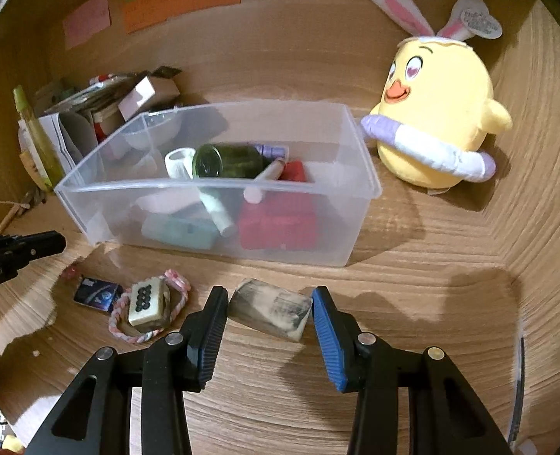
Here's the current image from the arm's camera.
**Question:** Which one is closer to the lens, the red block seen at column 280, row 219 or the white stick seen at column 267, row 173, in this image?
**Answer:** I'd say the red block.

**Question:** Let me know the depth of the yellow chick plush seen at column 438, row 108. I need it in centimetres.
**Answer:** Its depth is about 15.6 centimetres.

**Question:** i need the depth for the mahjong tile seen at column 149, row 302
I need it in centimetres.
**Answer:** Looks like 13.4 centimetres.

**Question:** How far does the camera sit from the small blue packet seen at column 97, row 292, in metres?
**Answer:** Roughly 0.150 metres.

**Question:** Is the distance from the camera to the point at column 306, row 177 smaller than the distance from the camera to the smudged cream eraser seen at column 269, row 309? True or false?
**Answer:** False

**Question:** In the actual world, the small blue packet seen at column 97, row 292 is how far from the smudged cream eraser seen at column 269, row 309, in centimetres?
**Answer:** About 15.1 centimetres, straight-line.

